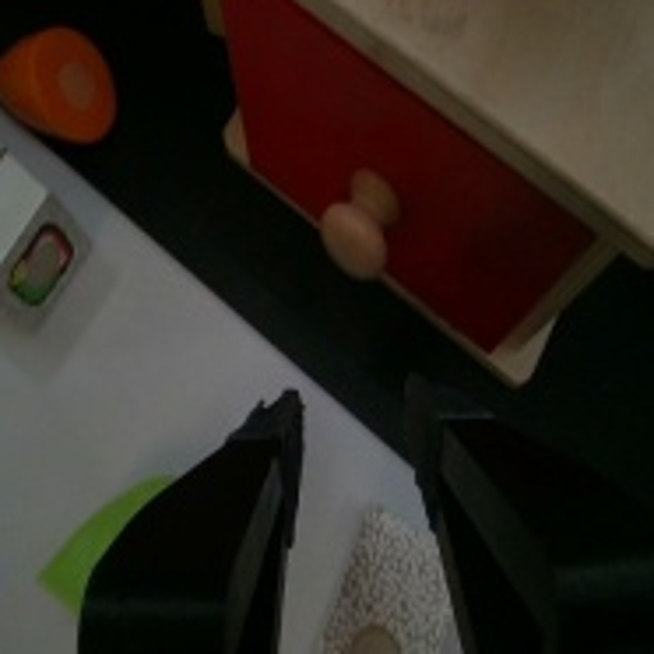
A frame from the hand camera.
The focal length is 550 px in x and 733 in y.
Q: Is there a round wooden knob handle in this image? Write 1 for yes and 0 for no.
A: 1
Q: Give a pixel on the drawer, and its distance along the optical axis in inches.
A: <476, 54>, 4.2 inches
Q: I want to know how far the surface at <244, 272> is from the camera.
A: 8.1 inches, roughly.
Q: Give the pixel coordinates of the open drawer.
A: I can't spot any open drawer.
